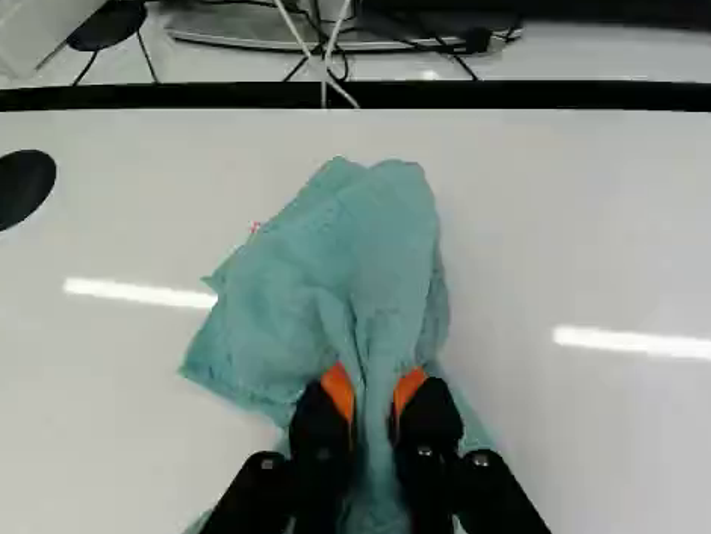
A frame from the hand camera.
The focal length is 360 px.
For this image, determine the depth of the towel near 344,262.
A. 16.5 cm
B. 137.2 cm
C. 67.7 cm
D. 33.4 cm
A. 16.5 cm
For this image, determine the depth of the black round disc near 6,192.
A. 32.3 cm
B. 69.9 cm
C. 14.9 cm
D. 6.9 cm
A. 32.3 cm
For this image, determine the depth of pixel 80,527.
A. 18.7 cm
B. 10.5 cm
A. 18.7 cm
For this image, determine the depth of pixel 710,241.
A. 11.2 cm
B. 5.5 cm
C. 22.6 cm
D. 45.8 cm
C. 22.6 cm
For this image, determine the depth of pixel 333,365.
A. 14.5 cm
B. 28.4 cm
A. 14.5 cm
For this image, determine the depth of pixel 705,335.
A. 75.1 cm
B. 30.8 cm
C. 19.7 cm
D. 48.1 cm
C. 19.7 cm
